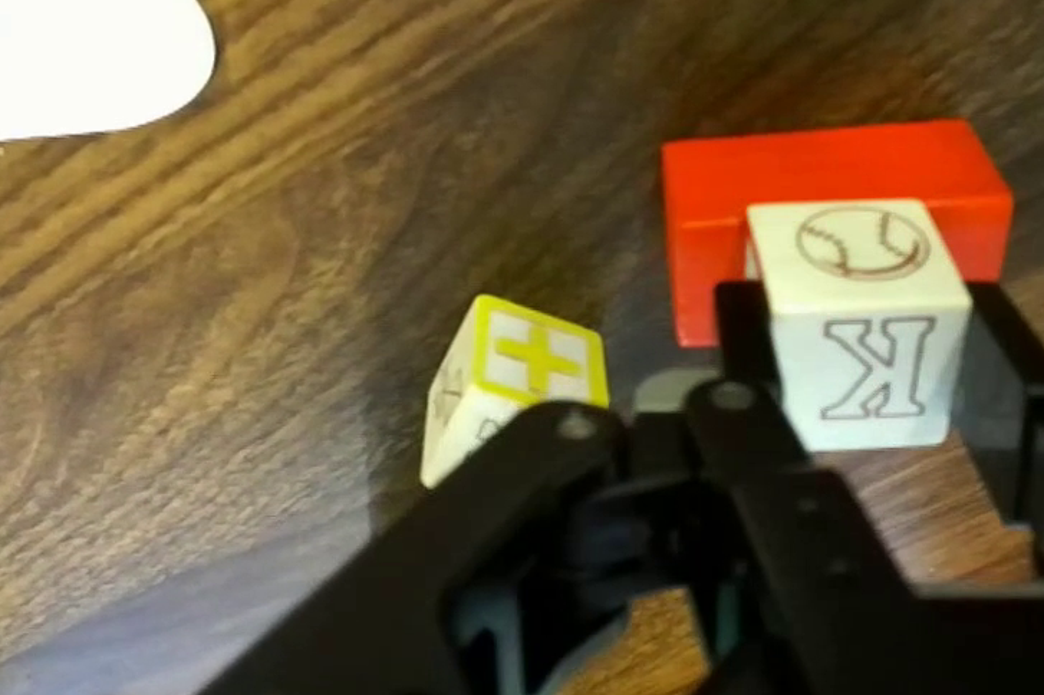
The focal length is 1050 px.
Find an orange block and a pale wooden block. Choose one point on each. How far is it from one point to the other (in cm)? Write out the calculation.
Orange block: at (835, 164), depth ~ 19.0 cm
Pale wooden block: at (873, 391), depth ~ 16.1 cm
Difference across the image ~ 3.7 cm
Depth difference = 19.0 - 16.1 = 2.9 cm
Total distance = sqrt(difference across the image**2 + depth difference**2) = sqrt(3.7**2 + 2.9**2) = 4.7 cm
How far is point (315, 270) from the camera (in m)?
0.22
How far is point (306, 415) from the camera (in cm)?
24.0
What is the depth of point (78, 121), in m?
0.18
